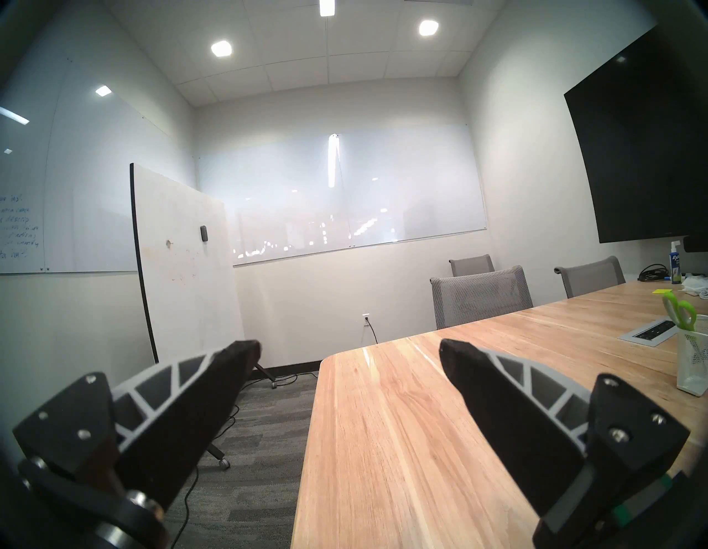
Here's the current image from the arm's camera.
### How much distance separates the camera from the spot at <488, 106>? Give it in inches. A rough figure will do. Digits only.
94

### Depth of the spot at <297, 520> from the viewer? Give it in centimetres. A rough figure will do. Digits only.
28

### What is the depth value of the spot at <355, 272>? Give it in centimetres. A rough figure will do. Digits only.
274

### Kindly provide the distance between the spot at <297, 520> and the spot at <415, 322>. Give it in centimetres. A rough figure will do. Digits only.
260

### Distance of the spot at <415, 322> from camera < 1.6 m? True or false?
false

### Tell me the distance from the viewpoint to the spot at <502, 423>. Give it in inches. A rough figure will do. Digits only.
3

